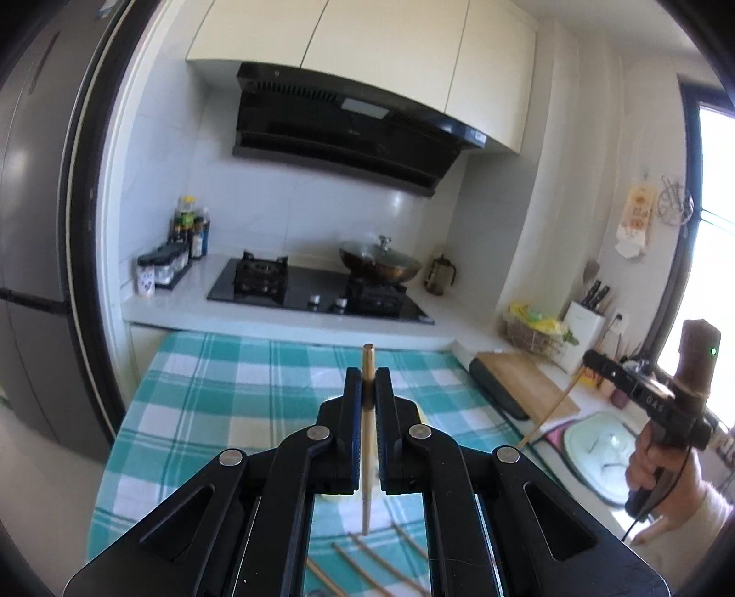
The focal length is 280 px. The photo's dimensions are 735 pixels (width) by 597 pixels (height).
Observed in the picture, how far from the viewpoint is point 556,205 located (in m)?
0.905

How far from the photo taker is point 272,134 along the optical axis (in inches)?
34.30

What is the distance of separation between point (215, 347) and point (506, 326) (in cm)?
103.3

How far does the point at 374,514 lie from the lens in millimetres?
351

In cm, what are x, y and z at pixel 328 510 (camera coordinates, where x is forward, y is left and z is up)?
(34.2, 5.5, -31.0)

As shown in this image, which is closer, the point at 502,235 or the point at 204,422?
the point at 204,422

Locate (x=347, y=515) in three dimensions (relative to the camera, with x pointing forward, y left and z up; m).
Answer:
(0.341, 0.026, -0.318)

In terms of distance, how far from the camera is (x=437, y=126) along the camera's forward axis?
2.673 feet

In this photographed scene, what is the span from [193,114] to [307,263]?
2.735 feet

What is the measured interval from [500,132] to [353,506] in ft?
3.955

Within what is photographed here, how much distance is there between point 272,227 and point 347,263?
0.413 meters

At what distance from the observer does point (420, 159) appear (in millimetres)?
1036

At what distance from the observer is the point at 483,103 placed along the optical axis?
2.570 ft

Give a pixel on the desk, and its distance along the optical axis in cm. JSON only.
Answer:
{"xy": [221, 395], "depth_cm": 50.0}

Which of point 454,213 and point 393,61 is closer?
point 393,61

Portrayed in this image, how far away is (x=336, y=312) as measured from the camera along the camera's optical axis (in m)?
0.872

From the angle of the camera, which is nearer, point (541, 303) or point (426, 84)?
point (426, 84)

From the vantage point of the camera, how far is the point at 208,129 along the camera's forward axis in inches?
34.73
